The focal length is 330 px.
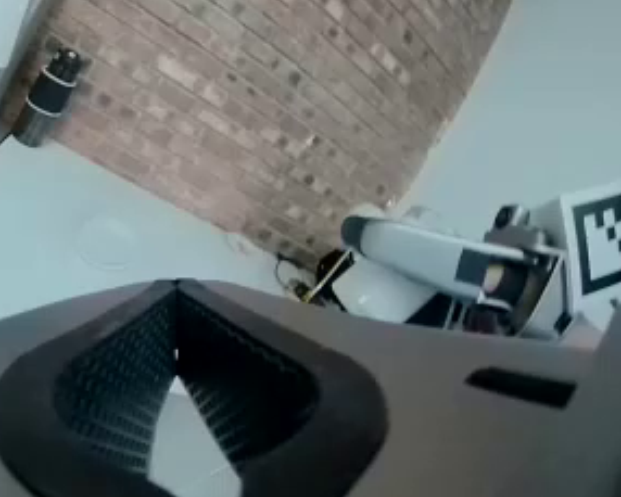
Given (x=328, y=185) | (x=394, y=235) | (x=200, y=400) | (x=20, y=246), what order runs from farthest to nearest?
(x=328, y=185), (x=20, y=246), (x=394, y=235), (x=200, y=400)

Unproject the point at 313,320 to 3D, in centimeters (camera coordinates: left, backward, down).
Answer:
(-0.1, -10.2, 2.0)

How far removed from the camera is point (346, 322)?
4.03 inches

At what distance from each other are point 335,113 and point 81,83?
0.776 m

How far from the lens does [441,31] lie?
1.068 metres

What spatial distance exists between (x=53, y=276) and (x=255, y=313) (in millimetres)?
481

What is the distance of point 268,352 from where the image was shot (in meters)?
0.085

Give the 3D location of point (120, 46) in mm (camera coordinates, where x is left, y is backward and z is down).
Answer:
(438, -595, -477)

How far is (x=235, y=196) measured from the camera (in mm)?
1024

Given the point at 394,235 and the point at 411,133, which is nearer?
the point at 394,235

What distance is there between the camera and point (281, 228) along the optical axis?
3.912 ft

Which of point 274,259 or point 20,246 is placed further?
point 274,259

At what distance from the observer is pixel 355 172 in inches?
47.51

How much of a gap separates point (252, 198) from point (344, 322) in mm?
992

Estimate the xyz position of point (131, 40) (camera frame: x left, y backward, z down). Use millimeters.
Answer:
(410, -599, -494)

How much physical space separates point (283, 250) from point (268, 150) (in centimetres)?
40.9

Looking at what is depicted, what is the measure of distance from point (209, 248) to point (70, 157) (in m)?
0.457

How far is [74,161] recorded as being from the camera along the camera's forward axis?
66.5 centimetres

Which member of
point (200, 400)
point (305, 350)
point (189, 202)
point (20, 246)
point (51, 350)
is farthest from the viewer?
point (189, 202)

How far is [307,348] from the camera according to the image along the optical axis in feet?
0.280

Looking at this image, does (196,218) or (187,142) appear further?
(196,218)

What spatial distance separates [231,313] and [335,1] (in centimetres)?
101.1

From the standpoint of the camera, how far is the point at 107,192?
69.9 cm
